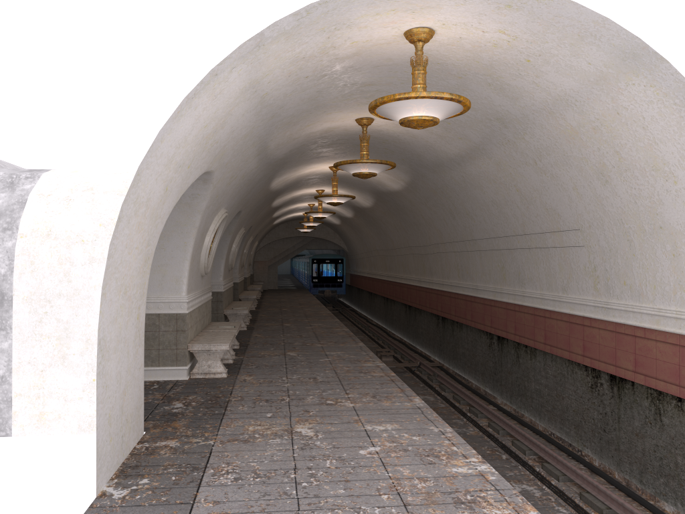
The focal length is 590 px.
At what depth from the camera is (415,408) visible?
7.01 meters

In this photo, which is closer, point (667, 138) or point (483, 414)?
point (667, 138)

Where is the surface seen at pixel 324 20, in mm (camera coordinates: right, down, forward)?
(-151, -2014, 5052)

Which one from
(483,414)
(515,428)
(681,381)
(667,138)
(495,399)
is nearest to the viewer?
(667,138)

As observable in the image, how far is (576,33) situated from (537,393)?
6510 millimetres

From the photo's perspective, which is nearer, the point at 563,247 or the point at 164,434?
the point at 164,434

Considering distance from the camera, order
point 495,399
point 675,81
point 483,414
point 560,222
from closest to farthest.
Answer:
point 675,81 → point 560,222 → point 483,414 → point 495,399

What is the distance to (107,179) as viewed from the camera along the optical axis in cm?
664

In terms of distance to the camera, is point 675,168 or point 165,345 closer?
point 675,168

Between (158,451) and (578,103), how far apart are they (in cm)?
548

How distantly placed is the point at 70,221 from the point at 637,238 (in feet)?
20.5

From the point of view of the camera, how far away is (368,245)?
85.3 feet

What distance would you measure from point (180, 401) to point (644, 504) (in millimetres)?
5521

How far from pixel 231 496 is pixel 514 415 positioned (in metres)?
7.12

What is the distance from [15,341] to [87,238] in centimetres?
123

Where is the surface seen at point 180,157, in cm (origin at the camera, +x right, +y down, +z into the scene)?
(-150, -92, 550)

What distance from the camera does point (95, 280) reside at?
5.99 m

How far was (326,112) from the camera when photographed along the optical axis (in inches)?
340

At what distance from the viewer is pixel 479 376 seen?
12.9 meters

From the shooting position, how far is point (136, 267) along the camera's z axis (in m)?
5.37

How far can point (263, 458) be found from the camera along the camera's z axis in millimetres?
5236

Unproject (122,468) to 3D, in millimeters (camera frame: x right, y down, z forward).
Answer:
(-1852, 1779, 5000)

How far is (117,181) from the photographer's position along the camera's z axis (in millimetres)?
6623
